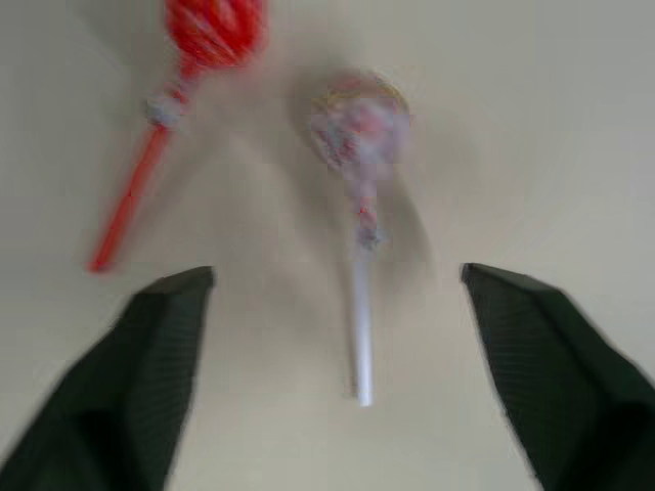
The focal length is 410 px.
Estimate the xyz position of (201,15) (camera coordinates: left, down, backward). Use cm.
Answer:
(2.9, -5.6, -9.7)

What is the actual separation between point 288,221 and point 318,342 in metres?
0.035

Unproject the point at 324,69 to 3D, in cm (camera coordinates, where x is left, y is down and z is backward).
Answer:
(-0.1, -4.8, -11.0)

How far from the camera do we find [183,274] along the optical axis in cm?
9.2

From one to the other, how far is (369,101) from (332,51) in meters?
0.020

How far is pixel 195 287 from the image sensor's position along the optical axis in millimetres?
86

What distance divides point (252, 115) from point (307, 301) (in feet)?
0.179

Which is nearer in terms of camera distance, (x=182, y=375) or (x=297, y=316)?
(x=182, y=375)

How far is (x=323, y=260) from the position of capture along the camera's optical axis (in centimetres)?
11.5

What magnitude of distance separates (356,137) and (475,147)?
0.036m

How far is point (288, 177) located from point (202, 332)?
49 mm

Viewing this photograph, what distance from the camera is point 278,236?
0.374ft

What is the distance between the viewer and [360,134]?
10.2 centimetres

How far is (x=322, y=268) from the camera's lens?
0.115 m

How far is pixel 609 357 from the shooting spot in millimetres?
62

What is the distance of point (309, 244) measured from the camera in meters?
0.115

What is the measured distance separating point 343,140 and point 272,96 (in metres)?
0.026

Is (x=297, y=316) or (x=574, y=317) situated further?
(x=297, y=316)

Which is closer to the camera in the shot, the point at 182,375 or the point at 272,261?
the point at 182,375

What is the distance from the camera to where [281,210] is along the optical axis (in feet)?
0.375

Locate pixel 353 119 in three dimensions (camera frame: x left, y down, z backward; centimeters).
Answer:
(-0.8, -3.2, -10.2)
